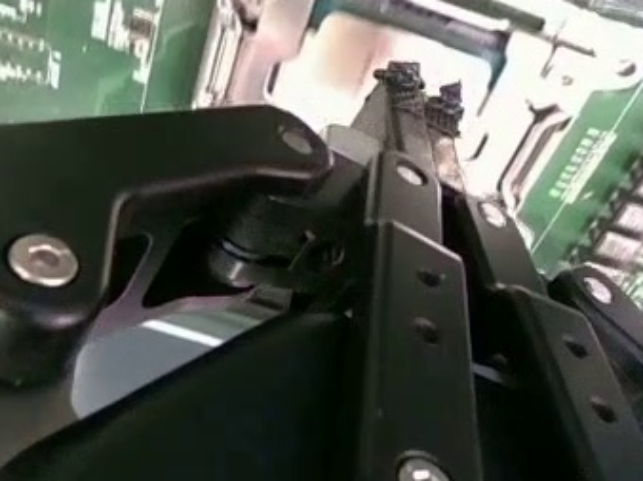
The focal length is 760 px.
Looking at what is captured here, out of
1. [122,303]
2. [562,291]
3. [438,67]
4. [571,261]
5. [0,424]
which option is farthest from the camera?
[571,261]

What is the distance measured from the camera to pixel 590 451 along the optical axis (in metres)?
0.076

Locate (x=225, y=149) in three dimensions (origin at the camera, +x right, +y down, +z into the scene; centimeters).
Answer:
(-1.3, -1.2, 10.2)

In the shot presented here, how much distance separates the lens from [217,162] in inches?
3.89

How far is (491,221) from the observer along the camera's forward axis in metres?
0.124

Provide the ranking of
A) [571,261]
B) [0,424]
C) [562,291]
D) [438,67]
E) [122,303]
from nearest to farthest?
[0,424] → [122,303] → [562,291] → [438,67] → [571,261]

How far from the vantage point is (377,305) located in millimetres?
83

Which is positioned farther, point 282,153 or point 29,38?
point 29,38

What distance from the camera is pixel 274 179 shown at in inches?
4.09

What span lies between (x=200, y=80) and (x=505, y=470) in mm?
119

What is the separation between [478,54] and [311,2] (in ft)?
0.121

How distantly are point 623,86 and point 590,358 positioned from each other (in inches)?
3.67

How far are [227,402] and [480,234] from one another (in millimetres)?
58

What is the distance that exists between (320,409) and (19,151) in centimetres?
4.3

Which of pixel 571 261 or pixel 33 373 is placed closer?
pixel 33 373

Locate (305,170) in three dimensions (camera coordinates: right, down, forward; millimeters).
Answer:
(-2, -10, 108)

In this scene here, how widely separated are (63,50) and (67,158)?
4.04 inches

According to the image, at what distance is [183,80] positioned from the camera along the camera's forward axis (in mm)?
178

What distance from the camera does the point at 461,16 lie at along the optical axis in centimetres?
15.4

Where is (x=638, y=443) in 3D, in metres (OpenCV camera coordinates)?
(0.034, 0.022, 0.081)

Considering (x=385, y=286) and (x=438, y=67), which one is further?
(x=438, y=67)

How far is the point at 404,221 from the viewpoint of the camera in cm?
10.5

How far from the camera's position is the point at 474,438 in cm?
7.1
